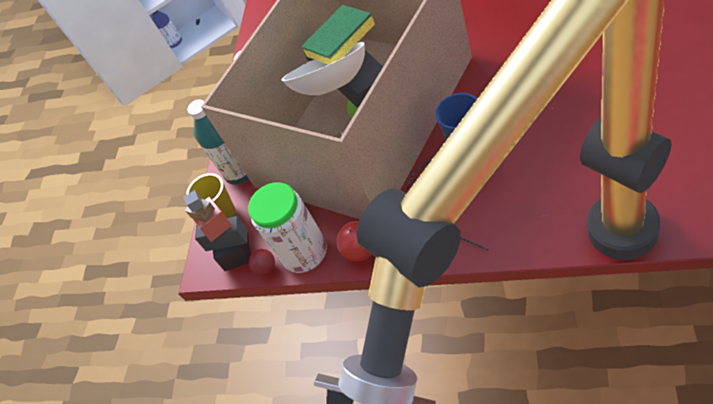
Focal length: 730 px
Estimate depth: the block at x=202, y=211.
approximately 1.11 m

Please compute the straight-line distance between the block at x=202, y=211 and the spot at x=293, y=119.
approximately 0.31 m

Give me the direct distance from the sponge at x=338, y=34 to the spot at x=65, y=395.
approximately 1.50 m

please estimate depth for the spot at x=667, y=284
approximately 1.83 m

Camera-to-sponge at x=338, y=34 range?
approximately 1.20 m

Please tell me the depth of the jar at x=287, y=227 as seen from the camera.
approximately 1.07 m

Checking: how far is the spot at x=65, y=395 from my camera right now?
approximately 2.14 m

